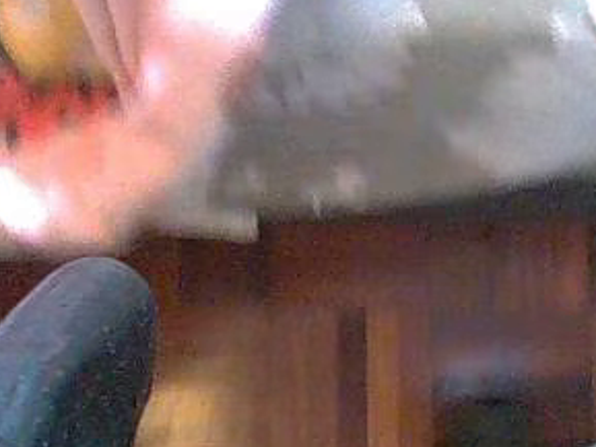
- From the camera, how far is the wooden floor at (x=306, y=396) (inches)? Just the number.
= 26.1
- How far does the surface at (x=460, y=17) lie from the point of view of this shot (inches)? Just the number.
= 9.7
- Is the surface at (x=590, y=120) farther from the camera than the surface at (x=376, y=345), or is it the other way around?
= surface at (x=376, y=345)
